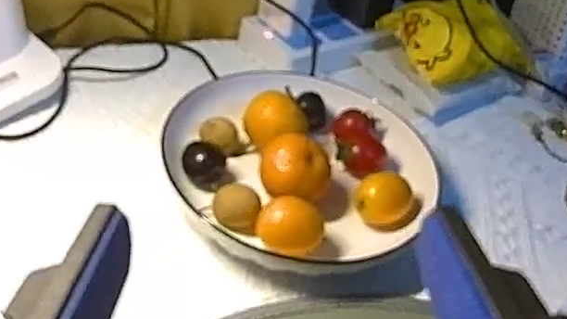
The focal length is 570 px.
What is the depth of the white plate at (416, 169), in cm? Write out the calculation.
Physical size ≈ 17.3 cm
Edges: (162, 151), (438, 197)
Apparent size = √((438 - 162)² + (197 - 151)²) = 280 px
Depth = focal length · physical size / apparent size = 570 · 17.3 / 280 = 35.2 cm
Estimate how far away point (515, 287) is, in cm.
8.4
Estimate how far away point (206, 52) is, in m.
0.487
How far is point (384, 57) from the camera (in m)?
0.492
